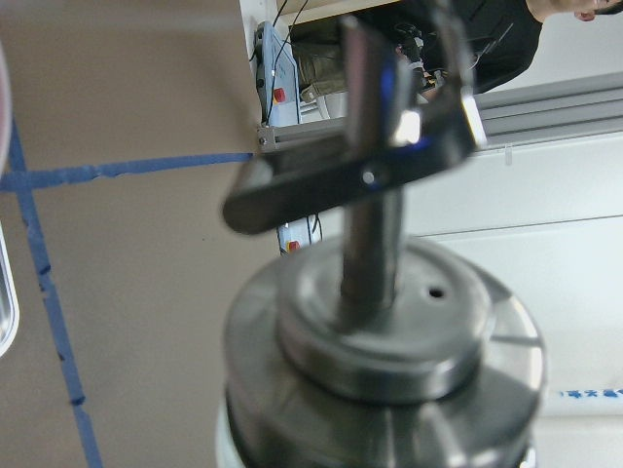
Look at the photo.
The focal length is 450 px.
how far away is the point at [91, 125] from the camera in this shot
294 mm.

Which of the point at [153, 71] and the point at [357, 112] is at the front, depth-wise?
The point at [357, 112].

What's the z-distance of the point at [168, 100] from the camera?
394 mm.

Of the point at [50, 295] and the point at [155, 97], which has the smaller depth?
The point at [50, 295].

Find the distance between the point at [6, 163] and the camera.
230 mm.

how far the point at [6, 163] from the point at [50, 295]
74 mm.

